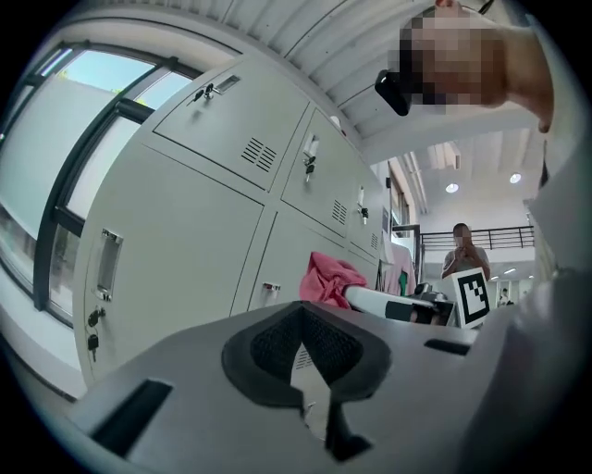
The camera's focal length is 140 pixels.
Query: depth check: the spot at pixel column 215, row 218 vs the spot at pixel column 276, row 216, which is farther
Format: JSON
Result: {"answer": "spot at pixel column 276, row 216"}
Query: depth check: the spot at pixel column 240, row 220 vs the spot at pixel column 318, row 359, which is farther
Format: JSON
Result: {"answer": "spot at pixel column 240, row 220"}
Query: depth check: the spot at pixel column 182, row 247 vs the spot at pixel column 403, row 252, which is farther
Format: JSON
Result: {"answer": "spot at pixel column 403, row 252"}
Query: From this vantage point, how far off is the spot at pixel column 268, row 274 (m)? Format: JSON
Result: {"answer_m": 0.277}
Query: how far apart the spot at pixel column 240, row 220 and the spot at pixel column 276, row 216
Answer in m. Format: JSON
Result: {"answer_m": 0.077}
